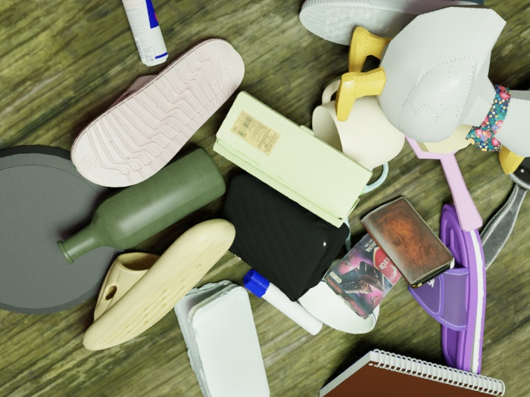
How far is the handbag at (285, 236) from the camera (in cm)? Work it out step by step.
Edges: (225, 191), (342, 253)
Real size across the line of sight ≈ 17.1 cm
Size in the image = √((342 − 225)² + (253 − 191)²) = 132 px
Focal length ≈ 690 px
Depth = focal length × real size ÷ size in the image = 690 × 17.1 ÷ 132 = 89.4 cm
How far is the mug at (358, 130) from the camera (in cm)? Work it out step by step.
Edges: (321, 98), (401, 150)
Real size across the line of sight ≈ 12.1 cm
Size in the image = √((401 − 321)² + (150 − 98)²) = 95 px
Depth = focal length × real size ÷ size in the image = 690 × 12.1 ÷ 95 = 87.9 cm
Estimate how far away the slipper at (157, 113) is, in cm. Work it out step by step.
Edges: (81, 175), (242, 58)
Real size across the line of sight ≈ 24.4 cm
Size in the image = √((242 − 81)² + (175 − 58)²) = 199 px
Depth = focal length × real size ÷ size in the image = 690 × 24.4 ÷ 199 = 84.6 cm
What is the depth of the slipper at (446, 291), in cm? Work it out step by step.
Edges: (453, 205), (445, 362)
Real size across the line of sight ≈ 22.1 cm
Size in the image = √((453 − 445)² + (362 − 205)²) = 157 px
Depth = focal length × real size ÷ size in the image = 690 × 22.1 ÷ 157 = 97.1 cm
